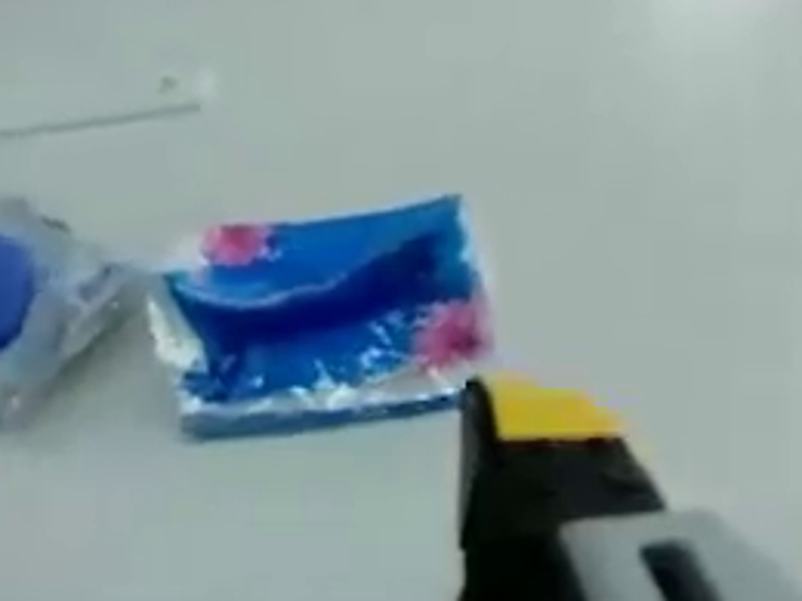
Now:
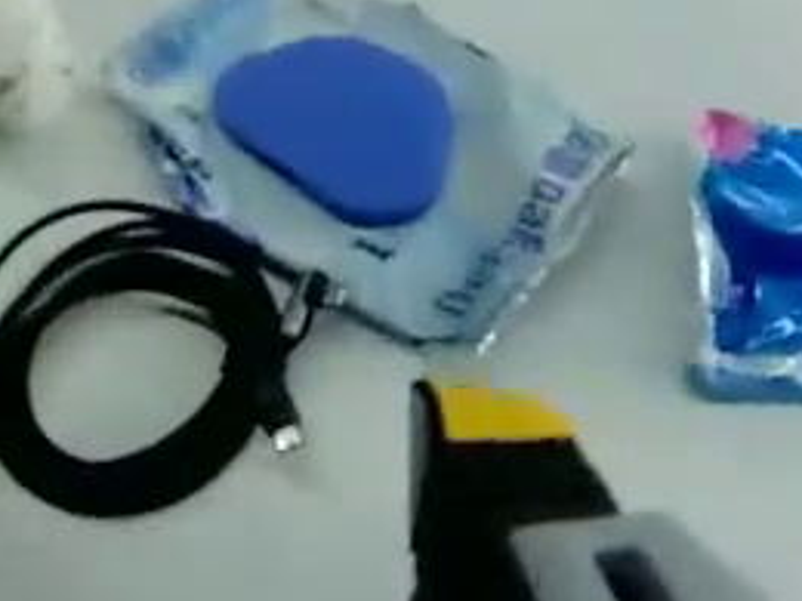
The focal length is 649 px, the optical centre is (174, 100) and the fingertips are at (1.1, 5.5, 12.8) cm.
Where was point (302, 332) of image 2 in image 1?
out of view
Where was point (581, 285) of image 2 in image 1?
[107, 373]
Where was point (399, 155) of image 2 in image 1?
out of view
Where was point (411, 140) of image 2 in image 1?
[3, 294]
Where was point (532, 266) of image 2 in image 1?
[49, 366]
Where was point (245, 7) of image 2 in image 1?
out of view
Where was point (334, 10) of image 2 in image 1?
out of view
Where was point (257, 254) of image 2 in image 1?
out of view
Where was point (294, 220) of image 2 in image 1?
out of view
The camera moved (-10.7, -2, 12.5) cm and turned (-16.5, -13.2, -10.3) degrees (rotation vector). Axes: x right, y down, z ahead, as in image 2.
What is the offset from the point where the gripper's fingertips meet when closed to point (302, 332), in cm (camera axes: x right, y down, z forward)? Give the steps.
In image 1: out of view, so can't triangulate
Depth ≈ 18.3 cm
Right of the camera ≈ 3.9 cm
Down from the camera ≈ 6.9 cm
Offset = (right, down, depth) − fingertips = (3.9, 6.9, 18.3) − (1.1, 5.5, 12.8) = (2.8, 1.4, 5.5) cm
Between the fingers? no
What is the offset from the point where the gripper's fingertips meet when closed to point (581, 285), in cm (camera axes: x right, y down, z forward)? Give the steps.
In image 1: (107, 373)
Lens distortion: too large to triangulate
Depth ≈ 17.2 cm
Right of the camera ≈ 13.0 cm
Down from the camera ≈ 5.9 cm
Offset = (right, down, depth) − fingertips = (13.0, 5.9, 17.2) − (1.1, 5.5, 12.8) = (11.9, 0.4, 4.4) cm
Between the fingers? no
